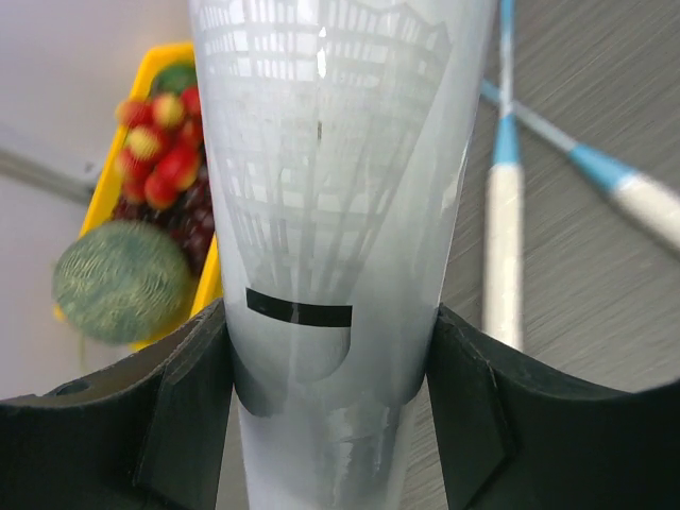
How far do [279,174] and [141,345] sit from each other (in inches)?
15.78

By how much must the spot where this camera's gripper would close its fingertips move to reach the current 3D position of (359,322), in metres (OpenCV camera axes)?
(0.008, -0.003, -0.052)

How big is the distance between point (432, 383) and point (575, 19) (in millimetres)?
379

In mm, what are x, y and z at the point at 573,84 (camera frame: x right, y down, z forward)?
(194, -144, 345)

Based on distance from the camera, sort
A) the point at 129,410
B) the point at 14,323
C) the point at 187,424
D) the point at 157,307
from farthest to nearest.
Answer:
1. the point at 14,323
2. the point at 157,307
3. the point at 187,424
4. the point at 129,410

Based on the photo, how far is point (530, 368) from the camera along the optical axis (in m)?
0.084

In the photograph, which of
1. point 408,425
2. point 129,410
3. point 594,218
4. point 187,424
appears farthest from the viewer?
point 594,218

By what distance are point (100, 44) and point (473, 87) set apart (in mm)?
615

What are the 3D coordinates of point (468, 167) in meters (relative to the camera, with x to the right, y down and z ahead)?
(0.113, -0.080, 0.371)

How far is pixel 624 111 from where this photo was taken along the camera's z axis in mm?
322

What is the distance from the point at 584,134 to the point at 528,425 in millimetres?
337

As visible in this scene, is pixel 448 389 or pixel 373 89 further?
pixel 448 389

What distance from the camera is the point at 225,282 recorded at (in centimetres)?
10.9

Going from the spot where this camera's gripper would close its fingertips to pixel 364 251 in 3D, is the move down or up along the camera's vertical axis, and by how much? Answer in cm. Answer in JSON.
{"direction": "up", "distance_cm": 2.0}

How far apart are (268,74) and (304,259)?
0.037 meters

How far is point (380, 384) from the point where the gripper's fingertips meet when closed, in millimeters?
47

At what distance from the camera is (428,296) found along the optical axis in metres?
0.106

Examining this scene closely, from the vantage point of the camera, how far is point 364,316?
97 mm

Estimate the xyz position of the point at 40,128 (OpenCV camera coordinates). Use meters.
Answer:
(-0.430, -0.185, 0.590)

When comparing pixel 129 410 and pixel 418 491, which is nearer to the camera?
pixel 129 410

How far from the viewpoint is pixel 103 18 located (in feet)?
1.701

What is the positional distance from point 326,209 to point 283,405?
0.056m

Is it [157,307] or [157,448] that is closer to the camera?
[157,448]

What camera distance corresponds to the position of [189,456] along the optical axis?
93 mm

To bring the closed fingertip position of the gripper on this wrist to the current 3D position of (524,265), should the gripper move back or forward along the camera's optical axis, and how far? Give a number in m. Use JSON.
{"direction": "forward", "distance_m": 0.179}

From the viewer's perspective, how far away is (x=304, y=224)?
0.087 m

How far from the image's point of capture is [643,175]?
0.996 feet
